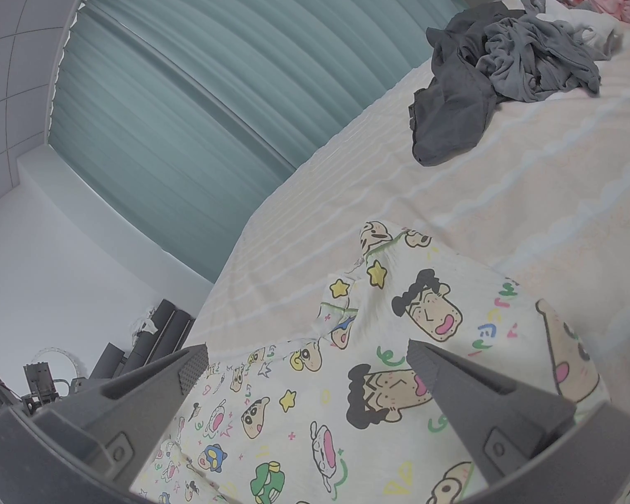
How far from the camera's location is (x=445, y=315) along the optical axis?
128mm

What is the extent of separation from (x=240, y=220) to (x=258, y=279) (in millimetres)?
1365

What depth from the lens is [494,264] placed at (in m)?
0.13

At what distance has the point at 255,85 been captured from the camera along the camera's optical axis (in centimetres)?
105.1

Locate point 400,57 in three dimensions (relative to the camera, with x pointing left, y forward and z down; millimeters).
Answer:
(-509, 898, -1092)

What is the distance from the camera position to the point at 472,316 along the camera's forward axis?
0.11m

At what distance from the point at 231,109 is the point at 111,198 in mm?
1590

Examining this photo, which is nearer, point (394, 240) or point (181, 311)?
point (394, 240)

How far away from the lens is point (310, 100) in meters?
1.10

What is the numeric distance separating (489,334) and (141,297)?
8.029ft

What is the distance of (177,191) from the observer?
5.047 ft

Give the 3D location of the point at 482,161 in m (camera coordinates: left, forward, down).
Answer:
(-0.190, 0.193, -0.099)

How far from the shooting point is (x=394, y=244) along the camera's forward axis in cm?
20.0

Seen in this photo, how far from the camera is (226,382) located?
0.29 m

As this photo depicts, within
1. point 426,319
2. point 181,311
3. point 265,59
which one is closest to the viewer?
point 426,319

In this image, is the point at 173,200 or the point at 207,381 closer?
the point at 207,381

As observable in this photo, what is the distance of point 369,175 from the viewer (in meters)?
0.40

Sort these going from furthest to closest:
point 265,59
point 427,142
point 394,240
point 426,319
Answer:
point 265,59
point 427,142
point 394,240
point 426,319

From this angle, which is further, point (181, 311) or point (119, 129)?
point (181, 311)

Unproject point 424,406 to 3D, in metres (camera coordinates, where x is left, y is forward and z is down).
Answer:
(-0.068, 0.109, 0.096)

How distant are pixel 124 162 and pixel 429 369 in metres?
2.25

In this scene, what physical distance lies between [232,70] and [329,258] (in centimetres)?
139.4

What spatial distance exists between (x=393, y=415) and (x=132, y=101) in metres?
2.08
